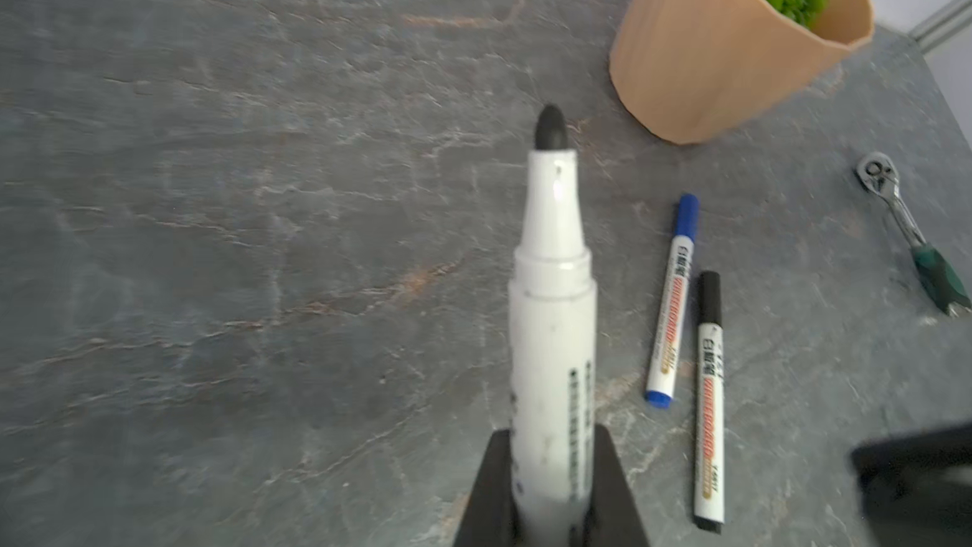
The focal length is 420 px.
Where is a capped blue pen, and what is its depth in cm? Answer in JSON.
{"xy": [672, 302], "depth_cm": 26.0}
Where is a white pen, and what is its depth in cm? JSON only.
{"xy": [552, 314], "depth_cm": 6.0}
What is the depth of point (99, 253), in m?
0.176
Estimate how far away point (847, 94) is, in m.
0.467
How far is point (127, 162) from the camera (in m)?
0.192
